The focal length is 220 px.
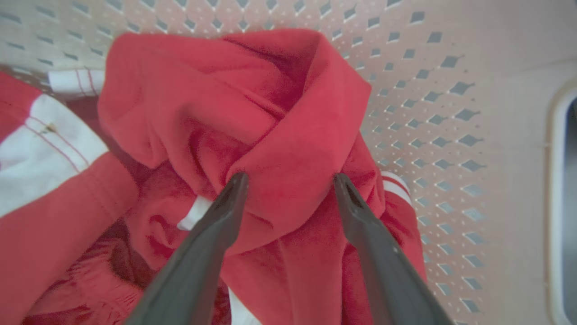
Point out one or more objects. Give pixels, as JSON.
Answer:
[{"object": "cream perforated basket", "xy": [428, 112]}]

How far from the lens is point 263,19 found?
0.418 ft
